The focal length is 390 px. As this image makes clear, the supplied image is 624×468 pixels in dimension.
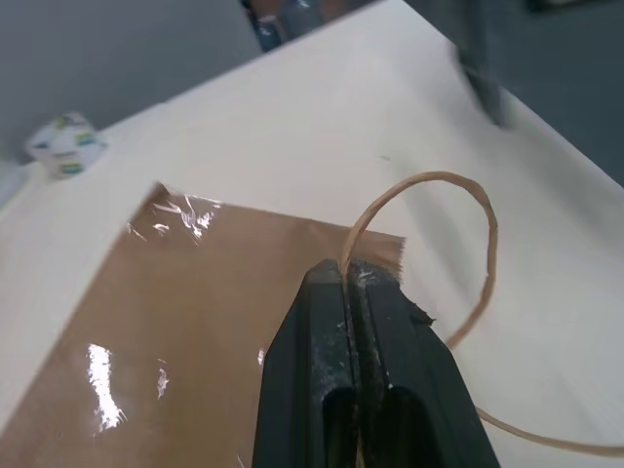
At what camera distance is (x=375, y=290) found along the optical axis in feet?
0.248

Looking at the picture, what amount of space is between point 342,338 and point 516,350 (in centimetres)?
14.7

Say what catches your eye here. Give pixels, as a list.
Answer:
- pale loop handle [492, 239]

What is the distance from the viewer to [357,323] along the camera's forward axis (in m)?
0.069

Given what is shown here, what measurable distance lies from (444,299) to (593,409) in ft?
0.253

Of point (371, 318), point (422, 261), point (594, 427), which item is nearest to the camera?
point (371, 318)

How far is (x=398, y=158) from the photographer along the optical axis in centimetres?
30.1

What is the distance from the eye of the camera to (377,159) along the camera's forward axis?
0.311 meters

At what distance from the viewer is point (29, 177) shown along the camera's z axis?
609mm

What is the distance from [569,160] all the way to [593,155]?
0.013 metres

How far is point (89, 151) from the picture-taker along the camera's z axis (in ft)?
1.779

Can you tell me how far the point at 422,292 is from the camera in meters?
0.213

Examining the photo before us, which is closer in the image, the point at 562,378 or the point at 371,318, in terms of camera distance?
the point at 371,318

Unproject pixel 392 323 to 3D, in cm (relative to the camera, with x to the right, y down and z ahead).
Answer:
(1.4, 1.5, 6.6)

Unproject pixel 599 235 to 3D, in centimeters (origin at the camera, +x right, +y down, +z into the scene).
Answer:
(15.1, -0.1, 19.9)

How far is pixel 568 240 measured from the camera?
20.3cm

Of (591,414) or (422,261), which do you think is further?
(422,261)
